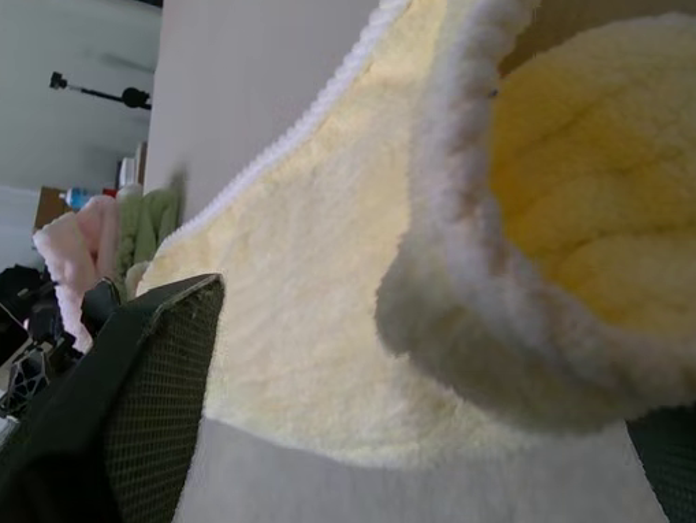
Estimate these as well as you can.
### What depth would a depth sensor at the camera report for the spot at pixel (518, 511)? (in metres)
0.117 m

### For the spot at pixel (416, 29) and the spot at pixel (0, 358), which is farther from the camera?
the spot at pixel (0, 358)

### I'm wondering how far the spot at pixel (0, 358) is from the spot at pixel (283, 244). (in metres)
0.319 m

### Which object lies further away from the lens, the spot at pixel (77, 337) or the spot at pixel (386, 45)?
the spot at pixel (77, 337)

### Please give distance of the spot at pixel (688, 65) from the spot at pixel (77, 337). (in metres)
0.454 m

